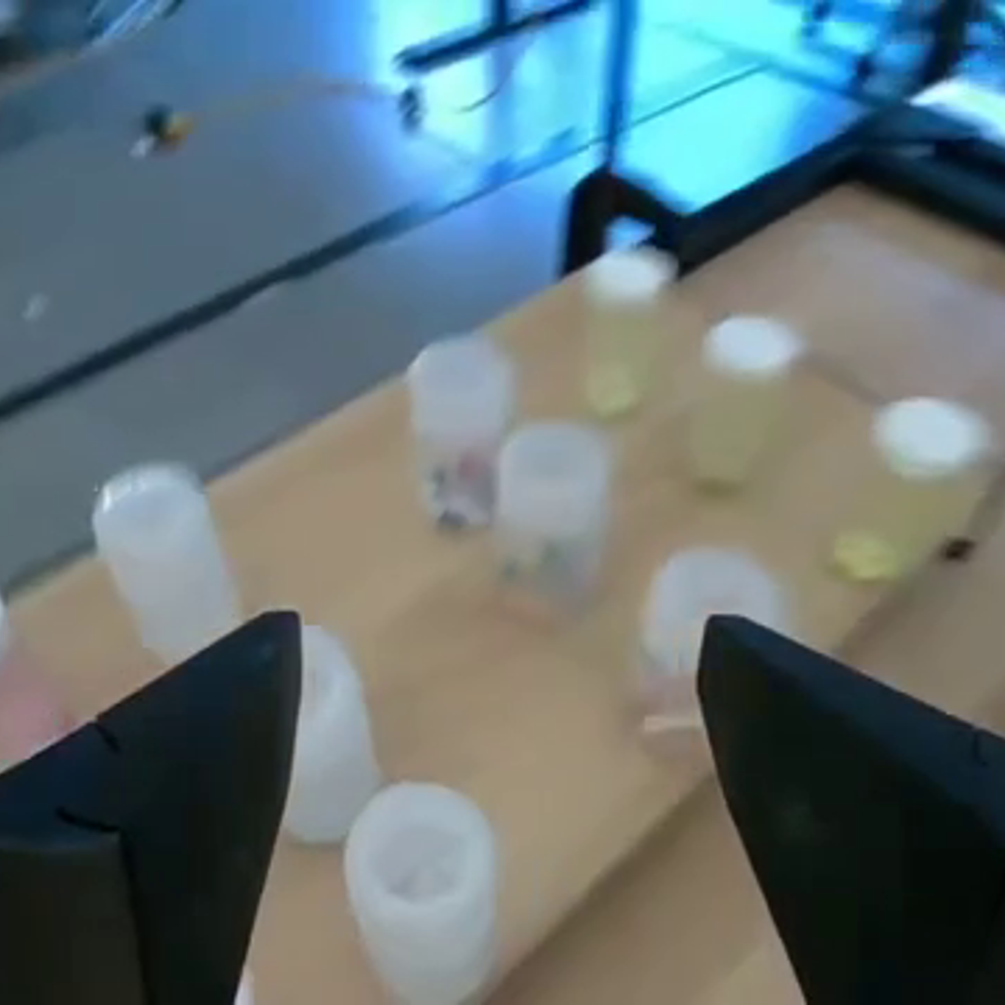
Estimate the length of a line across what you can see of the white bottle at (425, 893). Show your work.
Actual size ≈ 3.3 cm
Edges: (347, 893), (498, 893)
Apparent size = 498 - 347 = 151 px
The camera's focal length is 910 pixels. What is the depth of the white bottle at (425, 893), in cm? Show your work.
Distance = focal length · actual size / apparent size = 910 · 3.3 / 151 = 19.9 cm
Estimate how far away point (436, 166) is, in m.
2.375
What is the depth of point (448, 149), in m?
2.431
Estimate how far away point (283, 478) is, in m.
0.342
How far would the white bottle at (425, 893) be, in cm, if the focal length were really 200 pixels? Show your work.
Distance = focal length · actual size / apparent size = 200 · 3.3 / 151 = 4.4 cm
